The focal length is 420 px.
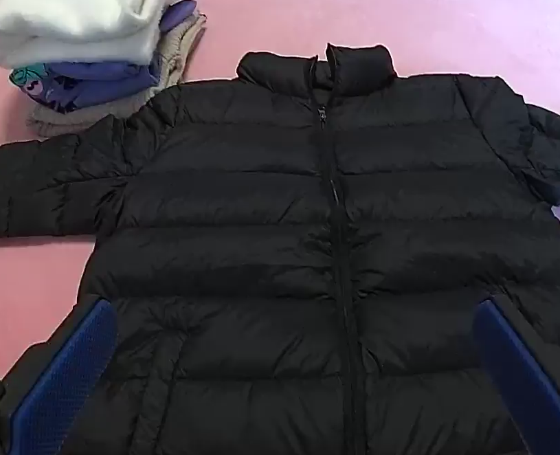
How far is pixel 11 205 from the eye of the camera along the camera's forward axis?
43.0 cm

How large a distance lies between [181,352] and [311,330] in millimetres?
105

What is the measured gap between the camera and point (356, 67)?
0.499 meters

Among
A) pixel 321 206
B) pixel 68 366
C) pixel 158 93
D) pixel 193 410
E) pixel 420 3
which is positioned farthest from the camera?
pixel 420 3

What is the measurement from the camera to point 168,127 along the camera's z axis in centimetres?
47.9

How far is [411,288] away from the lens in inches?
13.51

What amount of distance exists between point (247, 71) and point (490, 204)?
0.349 m

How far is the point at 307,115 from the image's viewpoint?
0.493 metres

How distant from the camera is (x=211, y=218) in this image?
395 millimetres

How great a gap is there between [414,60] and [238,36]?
311 millimetres

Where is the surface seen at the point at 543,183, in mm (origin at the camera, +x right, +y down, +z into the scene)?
(291, -41, 401)

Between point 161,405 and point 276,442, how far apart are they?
92mm

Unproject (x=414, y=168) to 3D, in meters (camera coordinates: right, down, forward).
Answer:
(0.143, -0.061, 0.430)

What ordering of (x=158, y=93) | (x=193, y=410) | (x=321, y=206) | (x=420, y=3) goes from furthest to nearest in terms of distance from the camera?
(x=420, y=3)
(x=158, y=93)
(x=321, y=206)
(x=193, y=410)

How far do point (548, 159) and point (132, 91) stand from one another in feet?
1.771

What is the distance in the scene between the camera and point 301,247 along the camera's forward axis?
14.67 inches

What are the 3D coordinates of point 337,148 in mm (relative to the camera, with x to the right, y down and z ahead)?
(63, -87, 460)

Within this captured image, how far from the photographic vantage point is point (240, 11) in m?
0.764

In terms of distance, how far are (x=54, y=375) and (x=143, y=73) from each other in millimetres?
524

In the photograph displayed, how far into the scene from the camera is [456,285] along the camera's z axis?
0.338 meters

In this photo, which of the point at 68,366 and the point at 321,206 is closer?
the point at 68,366

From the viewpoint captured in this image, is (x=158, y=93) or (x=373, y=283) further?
(x=158, y=93)

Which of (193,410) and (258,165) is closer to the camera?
(193,410)
